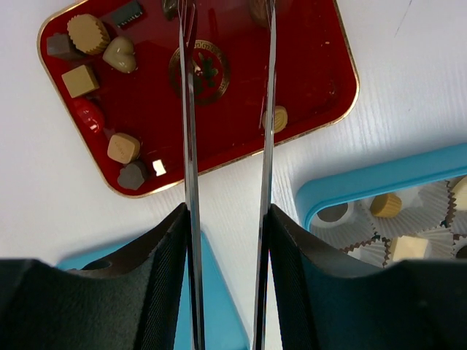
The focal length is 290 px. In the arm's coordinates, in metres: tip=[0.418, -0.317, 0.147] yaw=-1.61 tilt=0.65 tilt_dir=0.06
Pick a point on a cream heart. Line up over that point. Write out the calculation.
Cream heart: pixel (119, 55)
Where the gripper would land: (238, 164)
Error right in the image: about -0.101 m
Error up in the image: about 0.096 m
Image right, in the arm's axes = (cos(yaw), sin(yaw)) = (cos(-1.61), sin(-1.61)) = (-0.039, -0.999)
Image up, in the arm's axes = (-sin(yaw), cos(yaw)) = (0.999, -0.039)
Move = error right * image right + error up * image up = -0.101 * (-0.039, -0.999) + 0.096 * (0.999, -0.039) = (0.100, 0.097) m
Goal = tip + move = (0.418, -0.317) + (0.100, 0.097) = (0.518, -0.220) m
Distance to move = sqrt(0.100^2 + 0.097^2) = 0.139 m
Lined up before moving (within 0.02 m)? 0.139 >= 0.02, so no
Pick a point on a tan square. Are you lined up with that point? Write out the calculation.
Tan square: pixel (80, 80)
Where the gripper would land: (238, 164)
Error right in the image: about -0.135 m
Error up in the image: about 0.076 m
Image right, in the arm's axes = (cos(yaw), sin(yaw)) = (cos(-1.61), sin(-1.61)) = (-0.039, -0.999)
Image up, in the arm's axes = (-sin(yaw), cos(yaw)) = (0.999, -0.039)
Move = error right * image right + error up * image up = -0.135 * (-0.039, -0.999) + 0.076 * (0.999, -0.039) = (0.081, 0.132) m
Goal = tip + move = (0.418, -0.317) + (0.081, 0.132) = (0.499, -0.185) m
Distance to move = sqrt(0.081^2 + 0.132^2) = 0.155 m
Lined up (within 0.02 m)? 0.155 >= 0.02, so no
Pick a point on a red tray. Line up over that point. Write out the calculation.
Red tray: pixel (317, 89)
Where the gripper would land: (238, 164)
Error right in the image: about 0.067 m
Error up in the image: about 0.069 m
Image right, in the arm's axes = (cos(yaw), sin(yaw)) = (cos(-1.61), sin(-1.61)) = (-0.039, -0.999)
Image up, in the arm's axes = (-sin(yaw), cos(yaw)) = (0.999, -0.039)
Move = error right * image right + error up * image up = 0.067 * (-0.039, -0.999) + 0.069 * (0.999, -0.039) = (0.066, -0.070) m
Goal = tip + move = (0.418, -0.317) + (0.066, -0.070) = (0.484, -0.387) m
Distance to move = sqrt(0.066^2 + (-0.070)^2) = 0.096 m
Lined up before moving (within 0.02 m)? 0.096 >= 0.02, so no
